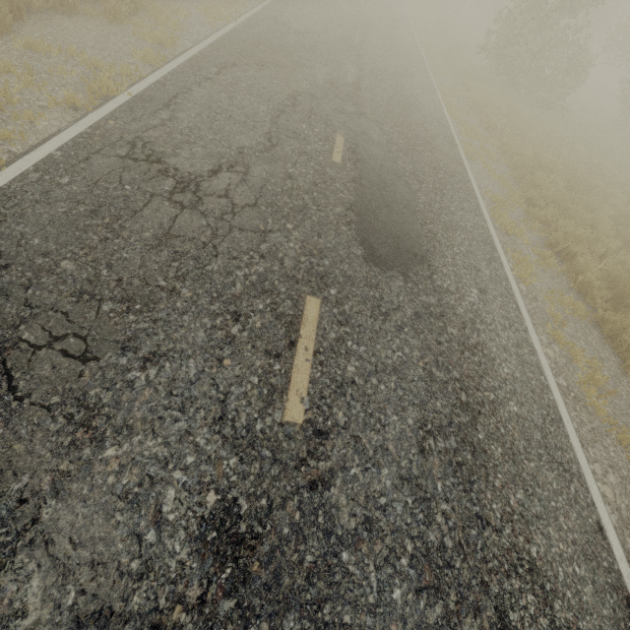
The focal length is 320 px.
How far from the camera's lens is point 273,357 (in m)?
3.10

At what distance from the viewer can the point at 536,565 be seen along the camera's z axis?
2814 mm

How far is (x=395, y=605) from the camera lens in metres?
2.27

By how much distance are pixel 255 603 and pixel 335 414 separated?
1431 mm

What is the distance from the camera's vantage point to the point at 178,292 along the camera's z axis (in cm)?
320

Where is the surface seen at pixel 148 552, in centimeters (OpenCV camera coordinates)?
(-106, 152, 201)

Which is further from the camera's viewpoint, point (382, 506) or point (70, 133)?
point (70, 133)

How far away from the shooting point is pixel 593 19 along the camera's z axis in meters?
31.2

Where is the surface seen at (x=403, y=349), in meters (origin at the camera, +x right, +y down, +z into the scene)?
(1.04, 0.41, 3.73)

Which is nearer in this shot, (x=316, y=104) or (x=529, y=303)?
(x=529, y=303)

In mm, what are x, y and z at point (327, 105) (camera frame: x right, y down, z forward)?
(290, -4936, 7434)

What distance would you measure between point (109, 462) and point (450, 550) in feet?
9.04

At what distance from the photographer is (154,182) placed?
4078 mm

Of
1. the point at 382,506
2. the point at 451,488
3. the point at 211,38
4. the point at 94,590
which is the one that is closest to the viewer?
the point at 94,590

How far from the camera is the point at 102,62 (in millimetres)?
5676

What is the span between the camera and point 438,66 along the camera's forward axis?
15.7 m

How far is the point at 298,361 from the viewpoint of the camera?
124 inches

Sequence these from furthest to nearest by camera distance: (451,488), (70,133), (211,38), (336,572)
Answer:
(211,38)
(70,133)
(451,488)
(336,572)

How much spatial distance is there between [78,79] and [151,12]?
4476 mm

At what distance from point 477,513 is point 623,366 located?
15.6ft

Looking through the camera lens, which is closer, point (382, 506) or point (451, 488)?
point (382, 506)

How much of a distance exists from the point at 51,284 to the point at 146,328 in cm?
94

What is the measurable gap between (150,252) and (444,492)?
149 inches
